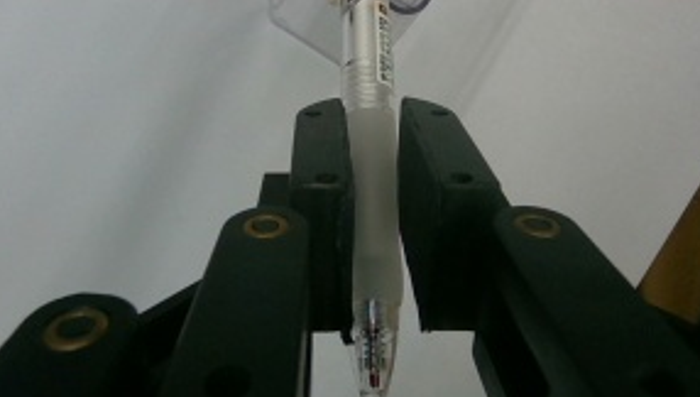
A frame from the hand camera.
What distance separates point 106,89 from the camera?
(1) 50.9 cm
(2) 24.8 cm
Answer: 2
How much distance separates the camera from point 610,224?
(1) 27.5 cm
(2) 75.2 cm
(3) 45.5 cm
(4) 16.6 cm
Answer: 1
From where this photo was taken, how far away is point 57,104?
(1) 24.6 cm
(2) 42.5 cm
Answer: 1
Point 106,89 from point 559,192, distance?
(1) 35.3 cm
(2) 22.9 cm
Answer: 2
Is point 343,385 more than 10 cm from where the picture was taken?
(1) Yes
(2) No
Answer: 1
Estimate how far point 343,385 lies from point 610,224 in the physical scene.
(1) 15.7 cm
(2) 7.5 cm
(3) 32.9 cm
Answer: 1
Could you tell me how far apart point 57,104 and point 37,260 really are?
(1) 7.5 cm
(2) 3.7 cm
Answer: 1
